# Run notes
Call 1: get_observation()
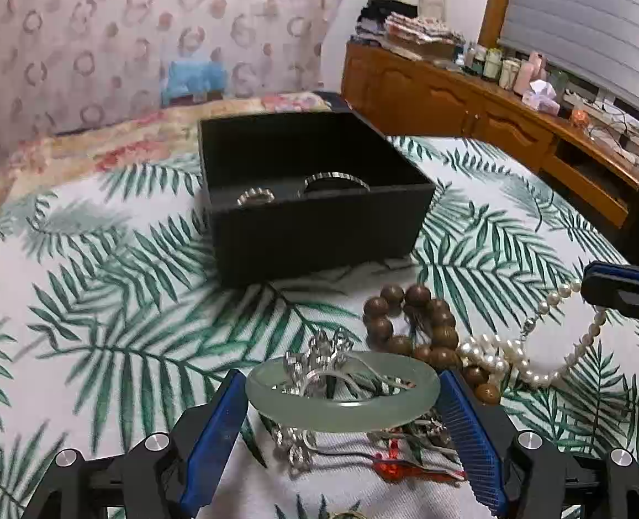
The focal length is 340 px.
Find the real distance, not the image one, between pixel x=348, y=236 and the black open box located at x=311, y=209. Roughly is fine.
3 centimeters
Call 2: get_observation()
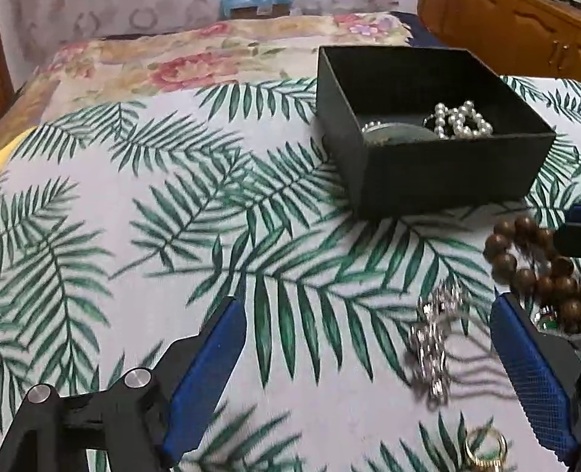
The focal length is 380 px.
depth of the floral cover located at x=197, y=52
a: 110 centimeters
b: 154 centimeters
a
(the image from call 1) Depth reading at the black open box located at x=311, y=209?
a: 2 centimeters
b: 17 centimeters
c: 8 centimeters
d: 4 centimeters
b
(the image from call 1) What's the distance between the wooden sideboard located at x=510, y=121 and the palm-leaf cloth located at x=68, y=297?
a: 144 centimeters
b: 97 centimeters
a
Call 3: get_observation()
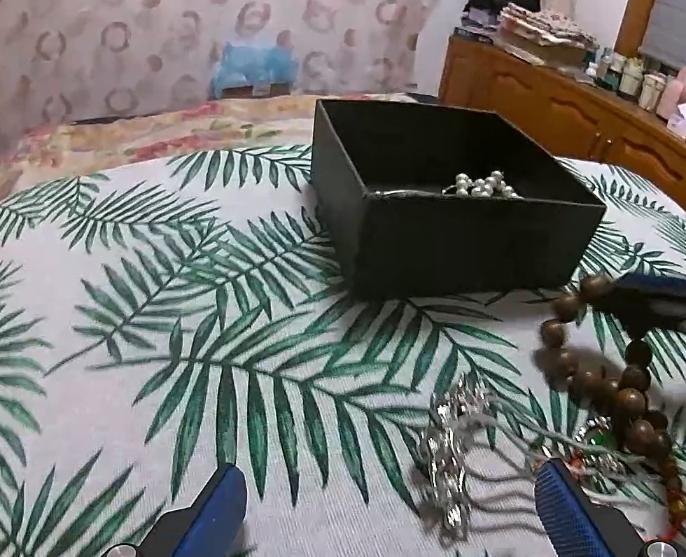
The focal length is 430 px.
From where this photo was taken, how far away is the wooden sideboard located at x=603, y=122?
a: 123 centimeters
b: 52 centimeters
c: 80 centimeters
a
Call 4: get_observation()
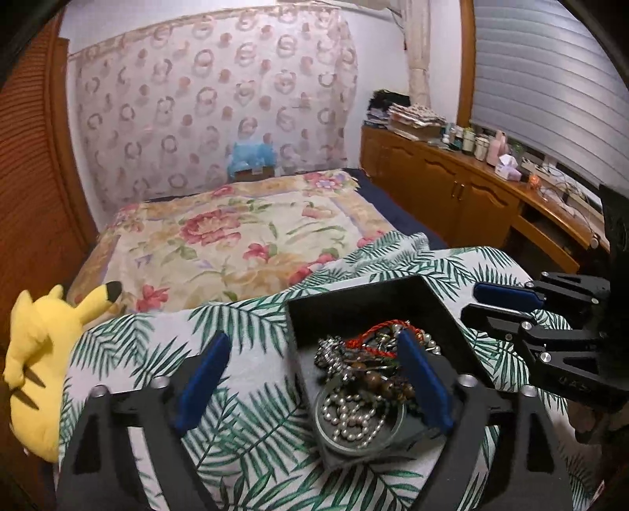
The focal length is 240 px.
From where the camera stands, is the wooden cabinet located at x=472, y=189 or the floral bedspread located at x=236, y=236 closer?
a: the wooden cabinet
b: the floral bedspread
b
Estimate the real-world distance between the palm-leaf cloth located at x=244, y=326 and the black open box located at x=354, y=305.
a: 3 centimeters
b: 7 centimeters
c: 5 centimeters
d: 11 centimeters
d
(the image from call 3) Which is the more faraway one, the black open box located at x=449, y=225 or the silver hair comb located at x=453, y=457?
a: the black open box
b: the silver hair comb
a
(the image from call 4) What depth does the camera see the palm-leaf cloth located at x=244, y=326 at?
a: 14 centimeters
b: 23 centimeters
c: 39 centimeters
b
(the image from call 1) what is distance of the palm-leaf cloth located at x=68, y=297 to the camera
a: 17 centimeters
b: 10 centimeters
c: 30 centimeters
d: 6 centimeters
a
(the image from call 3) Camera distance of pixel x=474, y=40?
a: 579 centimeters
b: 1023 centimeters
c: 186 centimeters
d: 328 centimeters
c
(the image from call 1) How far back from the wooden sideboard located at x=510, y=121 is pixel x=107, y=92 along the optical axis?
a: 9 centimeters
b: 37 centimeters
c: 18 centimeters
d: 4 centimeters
b
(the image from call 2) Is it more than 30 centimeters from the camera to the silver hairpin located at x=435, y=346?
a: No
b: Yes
a
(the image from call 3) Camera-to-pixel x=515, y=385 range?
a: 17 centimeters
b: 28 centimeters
a
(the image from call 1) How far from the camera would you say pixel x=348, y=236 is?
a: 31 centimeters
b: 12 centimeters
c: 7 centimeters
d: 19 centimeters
d
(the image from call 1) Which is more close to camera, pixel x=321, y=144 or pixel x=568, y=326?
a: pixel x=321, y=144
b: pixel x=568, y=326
b
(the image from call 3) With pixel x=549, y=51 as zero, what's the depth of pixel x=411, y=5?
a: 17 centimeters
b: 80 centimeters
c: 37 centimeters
c
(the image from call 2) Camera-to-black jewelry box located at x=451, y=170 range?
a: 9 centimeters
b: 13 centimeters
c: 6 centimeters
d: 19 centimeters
d
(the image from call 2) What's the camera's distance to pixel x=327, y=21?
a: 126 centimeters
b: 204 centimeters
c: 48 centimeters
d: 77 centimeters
a
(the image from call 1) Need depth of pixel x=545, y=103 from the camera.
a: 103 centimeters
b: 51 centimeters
a
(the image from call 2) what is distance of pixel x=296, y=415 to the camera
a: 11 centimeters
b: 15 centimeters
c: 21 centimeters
b
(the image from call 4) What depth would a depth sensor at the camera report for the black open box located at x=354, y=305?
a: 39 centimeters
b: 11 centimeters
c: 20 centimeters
c
